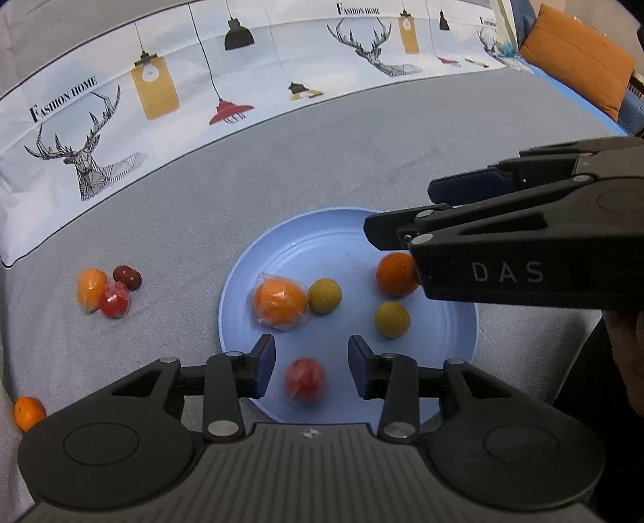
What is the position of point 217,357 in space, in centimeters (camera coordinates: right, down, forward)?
(-3.5, 3.2, 10.3)

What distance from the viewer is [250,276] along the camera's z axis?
0.820 ft

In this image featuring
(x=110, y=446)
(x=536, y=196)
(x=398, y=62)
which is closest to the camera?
(x=110, y=446)

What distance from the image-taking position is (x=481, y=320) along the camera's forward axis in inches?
9.14

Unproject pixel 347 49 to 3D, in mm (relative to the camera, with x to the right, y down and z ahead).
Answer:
(76, -483, 526)

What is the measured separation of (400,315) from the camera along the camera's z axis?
221 millimetres

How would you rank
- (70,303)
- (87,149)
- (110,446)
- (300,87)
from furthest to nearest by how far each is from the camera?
(300,87), (87,149), (70,303), (110,446)

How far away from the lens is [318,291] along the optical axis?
23.5 cm

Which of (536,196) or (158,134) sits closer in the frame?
(536,196)

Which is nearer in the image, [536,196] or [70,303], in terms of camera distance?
[536,196]

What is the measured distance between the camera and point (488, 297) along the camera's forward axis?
7.7 centimetres

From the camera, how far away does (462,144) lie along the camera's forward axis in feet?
1.265

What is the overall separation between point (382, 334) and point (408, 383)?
150 millimetres

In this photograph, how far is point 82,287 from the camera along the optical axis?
230 mm

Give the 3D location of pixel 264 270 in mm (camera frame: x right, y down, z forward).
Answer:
(-42, 1, 259)

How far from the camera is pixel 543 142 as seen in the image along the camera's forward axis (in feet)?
1.342

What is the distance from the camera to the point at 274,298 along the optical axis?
21.8cm

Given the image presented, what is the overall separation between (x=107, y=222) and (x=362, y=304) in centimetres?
32.6

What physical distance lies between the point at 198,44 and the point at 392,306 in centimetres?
52.1

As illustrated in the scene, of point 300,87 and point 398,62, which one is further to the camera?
point 398,62

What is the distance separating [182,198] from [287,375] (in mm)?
251

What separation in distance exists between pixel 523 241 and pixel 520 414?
0.043 metres

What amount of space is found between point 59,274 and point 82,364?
136mm
